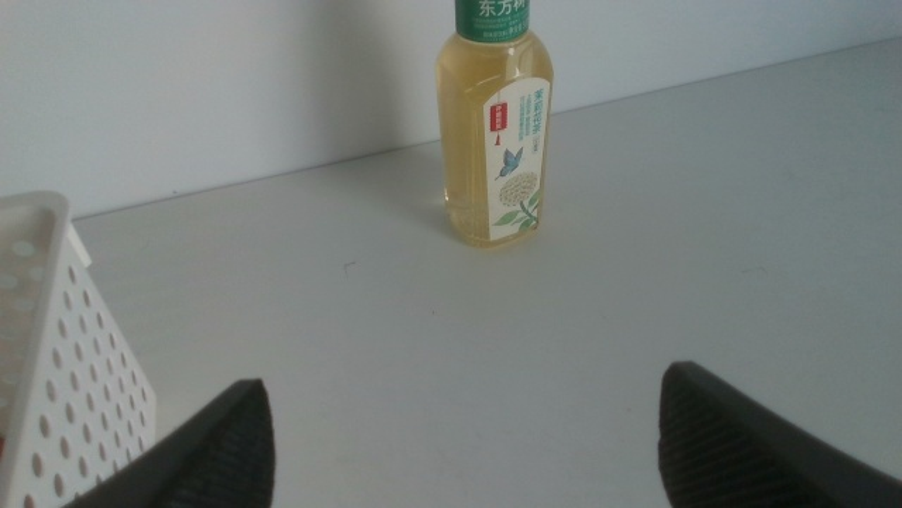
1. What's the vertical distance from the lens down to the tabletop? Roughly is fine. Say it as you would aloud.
Three hundred ten millimetres
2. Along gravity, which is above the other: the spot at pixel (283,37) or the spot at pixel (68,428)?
The spot at pixel (283,37)
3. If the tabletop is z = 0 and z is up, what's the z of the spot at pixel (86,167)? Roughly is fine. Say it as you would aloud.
Forty-two millimetres
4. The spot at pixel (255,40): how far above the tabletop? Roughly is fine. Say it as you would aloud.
One hundred sixteen millimetres
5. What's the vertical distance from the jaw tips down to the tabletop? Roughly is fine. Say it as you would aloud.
Two hundred four millimetres
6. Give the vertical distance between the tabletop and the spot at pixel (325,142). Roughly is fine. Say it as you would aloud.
Twenty-two millimetres
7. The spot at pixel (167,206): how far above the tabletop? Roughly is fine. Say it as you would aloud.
Zero millimetres
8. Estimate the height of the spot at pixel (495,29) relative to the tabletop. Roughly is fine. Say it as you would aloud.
One hundred fifty-eight millimetres
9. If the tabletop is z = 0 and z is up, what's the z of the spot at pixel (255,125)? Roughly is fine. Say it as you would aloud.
Fifty millimetres
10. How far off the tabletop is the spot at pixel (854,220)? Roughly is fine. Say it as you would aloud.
Zero millimetres
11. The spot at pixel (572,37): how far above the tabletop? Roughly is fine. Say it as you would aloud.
Seventy-four millimetres
